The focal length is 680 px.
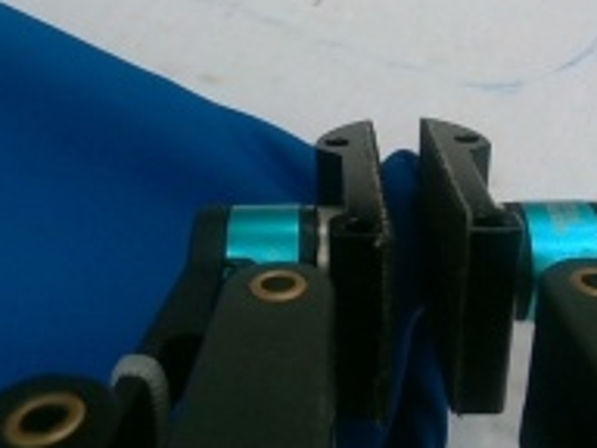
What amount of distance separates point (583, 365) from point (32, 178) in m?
0.132

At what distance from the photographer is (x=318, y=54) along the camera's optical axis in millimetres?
176

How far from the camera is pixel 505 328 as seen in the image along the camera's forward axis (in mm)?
86

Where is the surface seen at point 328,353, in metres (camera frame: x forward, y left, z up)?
(0.063, -0.003, -0.012)

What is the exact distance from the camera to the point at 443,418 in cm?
10.4

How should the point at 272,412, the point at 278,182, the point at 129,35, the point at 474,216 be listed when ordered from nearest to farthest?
the point at 272,412 → the point at 474,216 → the point at 278,182 → the point at 129,35

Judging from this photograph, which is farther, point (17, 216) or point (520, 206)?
point (17, 216)

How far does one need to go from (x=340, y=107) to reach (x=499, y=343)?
0.092m

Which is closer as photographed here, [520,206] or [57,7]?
[520,206]

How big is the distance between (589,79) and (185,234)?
0.337ft

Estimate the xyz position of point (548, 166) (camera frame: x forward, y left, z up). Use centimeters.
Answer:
(14.9, -5.6, 1.3)

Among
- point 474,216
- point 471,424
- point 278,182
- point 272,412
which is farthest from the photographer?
point 278,182

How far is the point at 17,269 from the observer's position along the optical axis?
0.144 meters

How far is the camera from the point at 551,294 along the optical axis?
2.81 inches

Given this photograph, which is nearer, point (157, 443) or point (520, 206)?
point (157, 443)

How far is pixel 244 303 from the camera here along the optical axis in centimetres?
7.0

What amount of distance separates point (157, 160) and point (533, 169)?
0.274 feet

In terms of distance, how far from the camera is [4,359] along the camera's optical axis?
0.130m

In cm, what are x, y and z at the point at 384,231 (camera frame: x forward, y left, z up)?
(8.4, -1.1, -0.1)

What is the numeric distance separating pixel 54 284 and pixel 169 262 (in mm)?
25

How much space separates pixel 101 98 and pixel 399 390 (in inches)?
4.05

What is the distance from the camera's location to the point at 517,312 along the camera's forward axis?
0.086m

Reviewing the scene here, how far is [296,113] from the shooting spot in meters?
0.167
